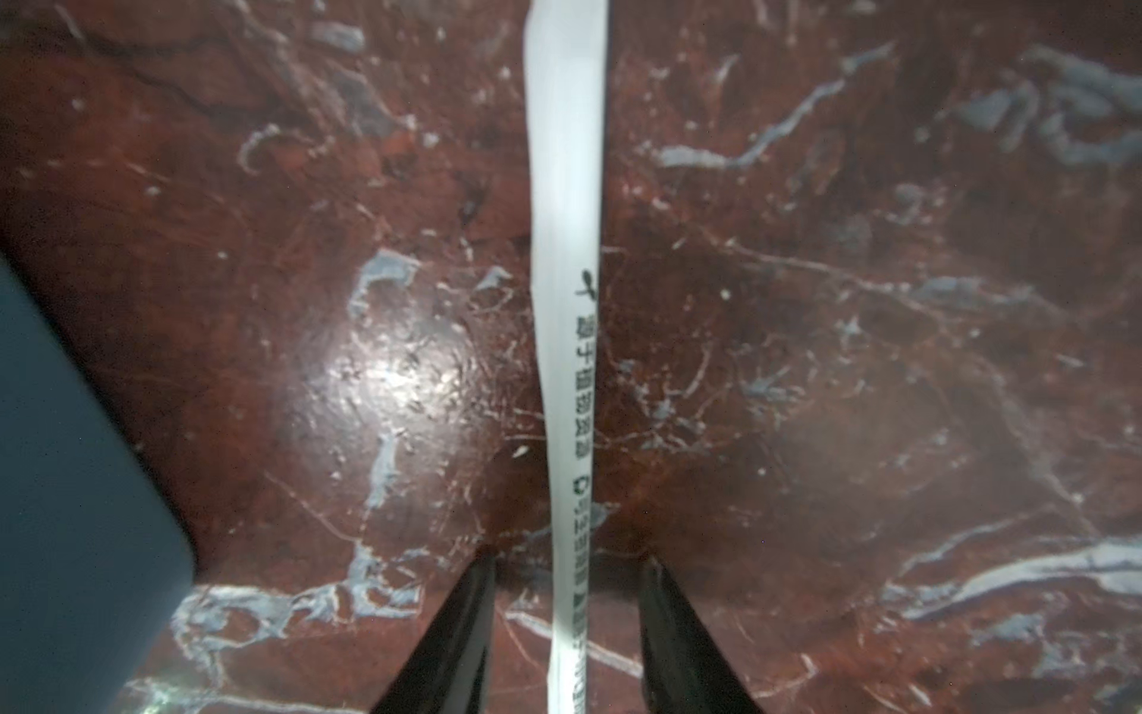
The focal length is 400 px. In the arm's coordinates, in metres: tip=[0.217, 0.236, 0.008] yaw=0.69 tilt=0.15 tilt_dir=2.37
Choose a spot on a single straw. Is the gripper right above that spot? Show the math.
Single straw: pixel (565, 185)
Going straight down, the gripper lands at: (565, 580)
Offset right in the picture: about 0.000 m
Offset up in the picture: about 0.082 m
Picture right, in the arm's axes = (cos(yaw), sin(yaw)) = (cos(0.69), sin(0.69)) = (0.771, 0.637)
Picture up, in the arm's axes = (-sin(yaw), cos(yaw)) = (-0.637, 0.771)
Move = offset right * picture right + offset up * picture up = 0.000 * (0.771, 0.637) + 0.082 * (-0.637, 0.771) = (-0.052, 0.063) m
Goal = tip + move = (0.217, 0.236) + (-0.052, 0.063) = (0.165, 0.299) m
Length of the move = sqrt((-0.052)^2 + 0.063^2) = 0.082 m
Lined up (within 0.02 m)? 0.082 >= 0.02, so no
